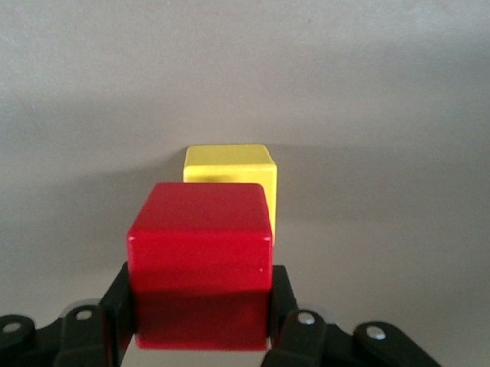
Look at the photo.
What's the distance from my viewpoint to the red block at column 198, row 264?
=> About 13.1 cm
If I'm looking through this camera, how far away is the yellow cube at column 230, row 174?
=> About 20.8 cm
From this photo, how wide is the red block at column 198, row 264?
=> About 5.1 cm
